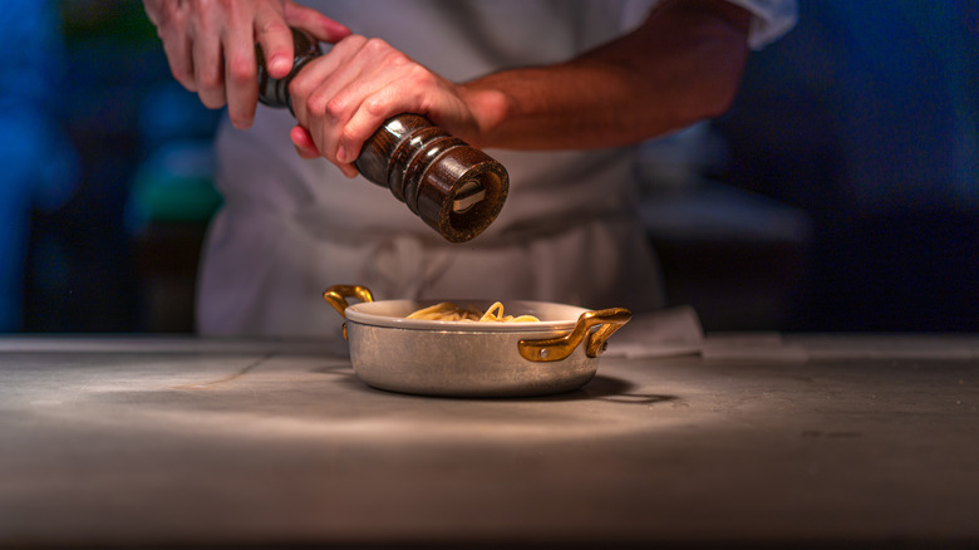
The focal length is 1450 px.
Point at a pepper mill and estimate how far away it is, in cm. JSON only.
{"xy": [414, 160], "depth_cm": 89.1}
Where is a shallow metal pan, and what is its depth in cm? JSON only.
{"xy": [473, 345], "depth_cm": 85.8}
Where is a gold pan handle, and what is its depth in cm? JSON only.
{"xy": [577, 337], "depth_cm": 87.0}
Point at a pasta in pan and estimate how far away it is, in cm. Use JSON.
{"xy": [470, 314], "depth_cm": 94.1}
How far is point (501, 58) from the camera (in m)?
1.267
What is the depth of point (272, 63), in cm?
98.0
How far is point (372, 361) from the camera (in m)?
0.893
